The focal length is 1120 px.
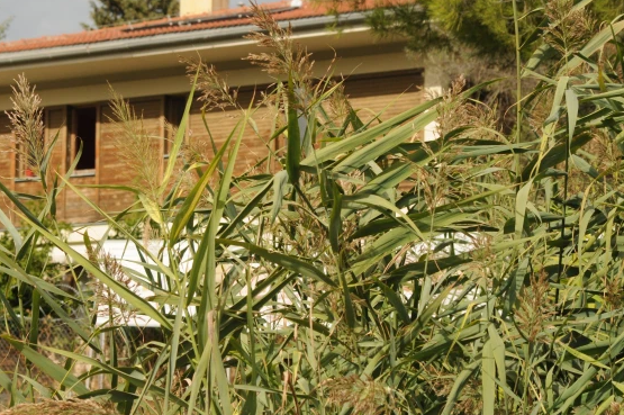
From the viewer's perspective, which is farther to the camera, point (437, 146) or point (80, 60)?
point (80, 60)

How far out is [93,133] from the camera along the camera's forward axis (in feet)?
62.6

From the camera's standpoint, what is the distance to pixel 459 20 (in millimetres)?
8759

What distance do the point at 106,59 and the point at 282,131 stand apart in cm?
1565

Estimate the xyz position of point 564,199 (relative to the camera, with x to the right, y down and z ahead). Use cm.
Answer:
(41, -1, 184)

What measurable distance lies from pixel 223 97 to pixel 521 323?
67 centimetres

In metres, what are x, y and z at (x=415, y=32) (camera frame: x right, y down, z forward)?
(0.91, -1.54, 9.94)

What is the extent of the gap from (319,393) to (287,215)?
34 cm

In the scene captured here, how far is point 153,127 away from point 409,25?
8184 mm

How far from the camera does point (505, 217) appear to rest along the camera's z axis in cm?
203

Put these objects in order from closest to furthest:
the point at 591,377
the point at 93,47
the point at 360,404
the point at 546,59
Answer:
the point at 360,404 < the point at 591,377 < the point at 546,59 < the point at 93,47

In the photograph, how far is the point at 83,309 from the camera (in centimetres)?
218

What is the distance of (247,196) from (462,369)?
1.87 feet

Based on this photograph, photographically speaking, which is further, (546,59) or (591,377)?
(546,59)

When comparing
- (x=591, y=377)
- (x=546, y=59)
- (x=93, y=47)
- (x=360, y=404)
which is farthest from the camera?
(x=93, y=47)

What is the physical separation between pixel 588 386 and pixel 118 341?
1034 mm

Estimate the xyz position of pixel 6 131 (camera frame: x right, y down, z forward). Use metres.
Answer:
(-5.08, -1.27, 18.45)

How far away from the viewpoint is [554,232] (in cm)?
196

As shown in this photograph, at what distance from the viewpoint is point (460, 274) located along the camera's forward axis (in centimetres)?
203

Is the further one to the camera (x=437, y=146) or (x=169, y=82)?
(x=169, y=82)

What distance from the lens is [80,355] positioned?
1.77m

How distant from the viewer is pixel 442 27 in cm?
908

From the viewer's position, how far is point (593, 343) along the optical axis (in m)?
1.83
